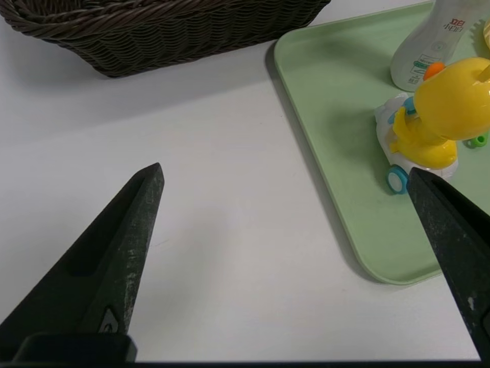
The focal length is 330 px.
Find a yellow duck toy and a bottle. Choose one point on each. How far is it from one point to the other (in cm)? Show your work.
Yellow duck toy: at (464, 93), depth ≈ 19.9 cm
Bottle: at (425, 49), depth ≈ 28.3 cm
Offset in the image plane ≈ 6.5 cm
Depth offset = 28.3 - 19.9 = 8.4 cm
Total distance = √(offset in the image plane² + depth offset²) = √(6.5² + 8.4²) = 10.6 cm
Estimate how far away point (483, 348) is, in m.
0.082
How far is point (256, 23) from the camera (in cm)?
31.0
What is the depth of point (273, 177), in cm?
29.8
